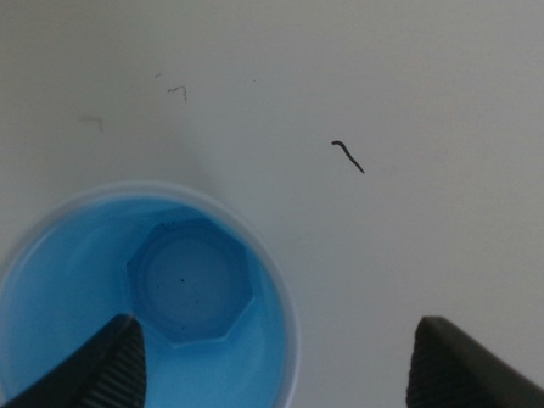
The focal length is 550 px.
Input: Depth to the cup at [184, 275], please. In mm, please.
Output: About 210 millimeters from the camera.
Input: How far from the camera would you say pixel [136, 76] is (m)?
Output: Approximately 0.210 meters.
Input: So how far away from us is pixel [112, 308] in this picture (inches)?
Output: 7.8 inches or so.
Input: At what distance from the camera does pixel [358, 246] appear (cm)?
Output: 20.8 centimeters.
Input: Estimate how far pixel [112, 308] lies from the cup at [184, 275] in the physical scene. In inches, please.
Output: Somewhere around 1.1 inches.
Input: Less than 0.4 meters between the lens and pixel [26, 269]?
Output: Yes
